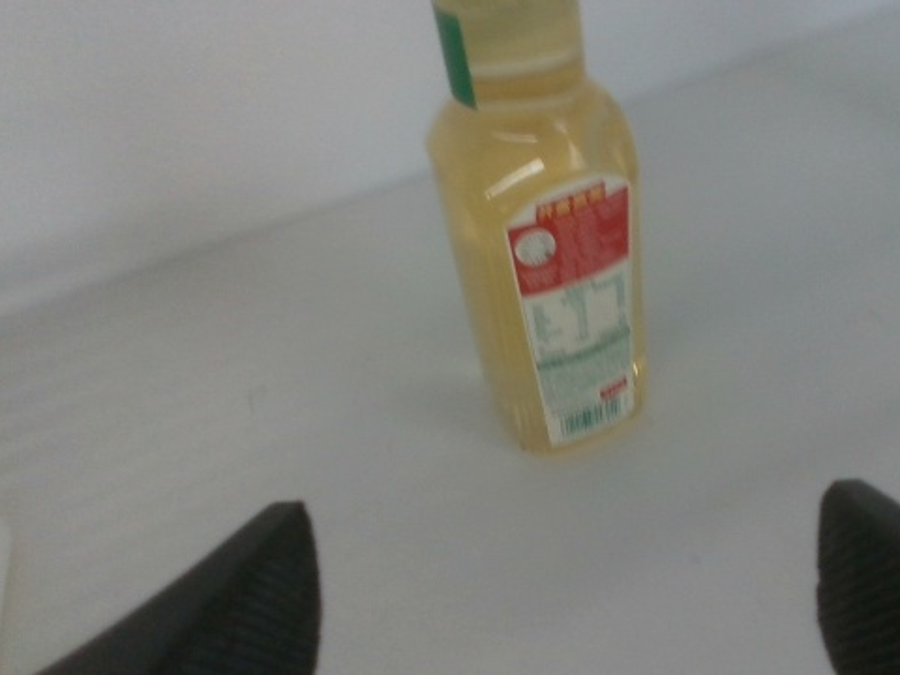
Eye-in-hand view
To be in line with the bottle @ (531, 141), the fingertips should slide 8 millimetres to the left.
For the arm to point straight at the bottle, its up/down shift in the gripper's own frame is 37 millimetres up.
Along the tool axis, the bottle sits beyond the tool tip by 151 millimetres.
